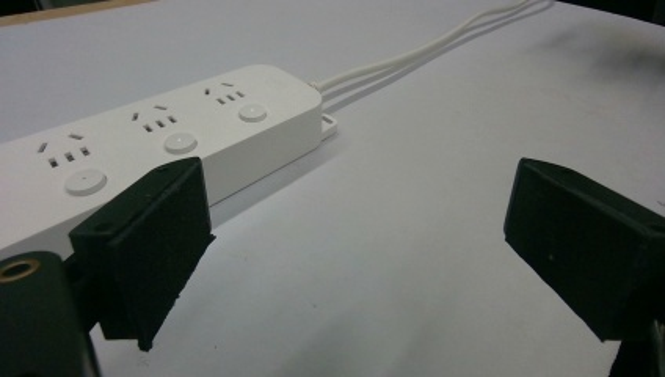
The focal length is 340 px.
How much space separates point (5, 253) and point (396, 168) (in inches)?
7.22

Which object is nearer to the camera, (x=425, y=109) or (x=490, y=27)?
(x=425, y=109)

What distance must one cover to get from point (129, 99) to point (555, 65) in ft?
1.312

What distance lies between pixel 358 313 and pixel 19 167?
158mm

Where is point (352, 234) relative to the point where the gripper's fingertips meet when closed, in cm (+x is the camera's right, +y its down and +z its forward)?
(0.0, 2.1, 6.0)

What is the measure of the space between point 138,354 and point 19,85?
250mm

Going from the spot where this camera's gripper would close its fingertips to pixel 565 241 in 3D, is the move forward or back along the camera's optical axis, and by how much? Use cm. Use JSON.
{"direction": "back", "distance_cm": 3.6}

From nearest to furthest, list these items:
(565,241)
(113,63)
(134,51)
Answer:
(565,241), (113,63), (134,51)

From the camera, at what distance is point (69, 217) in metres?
0.129

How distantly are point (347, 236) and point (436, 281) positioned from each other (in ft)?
0.154

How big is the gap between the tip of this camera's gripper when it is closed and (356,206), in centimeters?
7.5

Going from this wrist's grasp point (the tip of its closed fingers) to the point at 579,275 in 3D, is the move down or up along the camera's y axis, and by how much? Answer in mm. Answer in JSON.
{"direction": "down", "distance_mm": 17}

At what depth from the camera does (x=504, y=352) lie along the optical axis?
5.23 inches

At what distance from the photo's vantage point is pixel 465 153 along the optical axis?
0.228m

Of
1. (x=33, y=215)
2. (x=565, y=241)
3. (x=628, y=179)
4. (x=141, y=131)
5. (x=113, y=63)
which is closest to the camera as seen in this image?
(x=565, y=241)

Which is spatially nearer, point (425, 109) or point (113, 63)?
point (425, 109)

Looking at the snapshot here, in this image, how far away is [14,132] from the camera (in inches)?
8.38

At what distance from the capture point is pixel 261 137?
179mm

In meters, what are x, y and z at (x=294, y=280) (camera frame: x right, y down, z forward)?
(-0.017, 0.041, 0.151)

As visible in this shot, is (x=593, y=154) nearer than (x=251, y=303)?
No

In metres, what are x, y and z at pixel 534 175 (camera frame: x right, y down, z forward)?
(0.050, -0.003, 0.084)

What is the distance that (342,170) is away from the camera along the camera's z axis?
20.8 cm

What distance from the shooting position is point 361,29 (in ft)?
1.295

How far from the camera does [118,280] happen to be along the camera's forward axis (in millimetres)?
62

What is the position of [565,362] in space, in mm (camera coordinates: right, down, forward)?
(91, 67, 132)

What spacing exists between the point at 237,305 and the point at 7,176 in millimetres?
110

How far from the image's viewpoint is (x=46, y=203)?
0.133 m
